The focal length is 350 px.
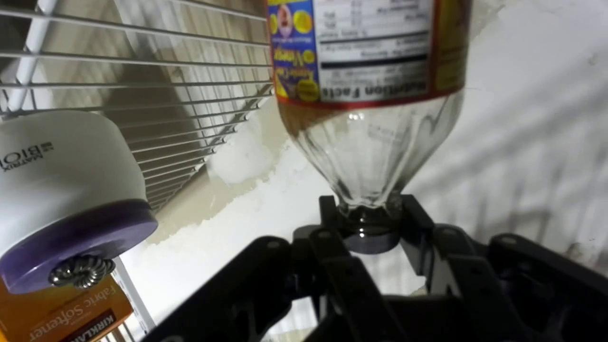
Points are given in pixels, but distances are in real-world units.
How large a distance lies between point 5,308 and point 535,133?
1.558ft

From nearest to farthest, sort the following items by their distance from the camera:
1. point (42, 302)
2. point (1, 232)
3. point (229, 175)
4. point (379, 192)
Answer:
point (379, 192)
point (1, 232)
point (42, 302)
point (229, 175)

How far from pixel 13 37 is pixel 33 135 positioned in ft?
0.20

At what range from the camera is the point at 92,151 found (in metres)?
0.23

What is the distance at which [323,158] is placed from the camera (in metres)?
0.13

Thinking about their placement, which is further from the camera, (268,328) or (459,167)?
(459,167)

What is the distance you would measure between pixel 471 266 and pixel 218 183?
0.44 m

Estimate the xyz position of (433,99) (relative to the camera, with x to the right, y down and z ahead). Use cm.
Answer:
(4.0, -2.3, 11.1)

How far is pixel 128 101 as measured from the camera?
26.8 cm

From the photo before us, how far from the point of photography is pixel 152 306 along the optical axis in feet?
2.26

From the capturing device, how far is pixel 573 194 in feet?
0.95

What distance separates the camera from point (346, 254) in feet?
0.35

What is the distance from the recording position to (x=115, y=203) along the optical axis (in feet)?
0.73

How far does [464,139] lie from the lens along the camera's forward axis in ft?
1.06

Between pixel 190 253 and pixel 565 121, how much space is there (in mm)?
530

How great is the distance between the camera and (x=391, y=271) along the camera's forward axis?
396 millimetres

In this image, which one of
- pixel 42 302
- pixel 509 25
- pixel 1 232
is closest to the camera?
pixel 1 232

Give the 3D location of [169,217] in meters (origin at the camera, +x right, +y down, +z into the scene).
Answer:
(-0.229, 0.074, 0.582)

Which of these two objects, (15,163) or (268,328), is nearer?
(268,328)

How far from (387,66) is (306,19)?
2.7 centimetres

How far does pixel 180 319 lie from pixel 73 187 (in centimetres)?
16.6

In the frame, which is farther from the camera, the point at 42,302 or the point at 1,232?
the point at 42,302

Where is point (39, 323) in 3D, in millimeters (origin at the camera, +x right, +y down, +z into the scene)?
(-242, 136, 315)
